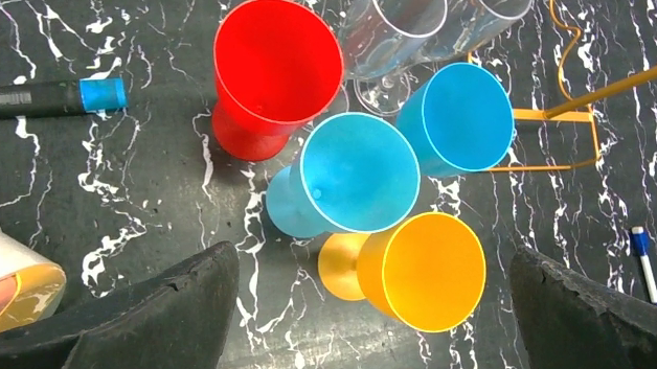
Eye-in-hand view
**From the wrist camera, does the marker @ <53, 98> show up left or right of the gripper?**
Left

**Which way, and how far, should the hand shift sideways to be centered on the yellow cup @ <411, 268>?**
Right: 2.9 cm

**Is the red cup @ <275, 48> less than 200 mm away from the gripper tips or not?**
No

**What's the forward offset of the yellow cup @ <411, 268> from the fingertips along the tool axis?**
11.5 cm

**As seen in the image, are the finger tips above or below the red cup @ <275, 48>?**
Below

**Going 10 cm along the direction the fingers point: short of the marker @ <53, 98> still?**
Yes

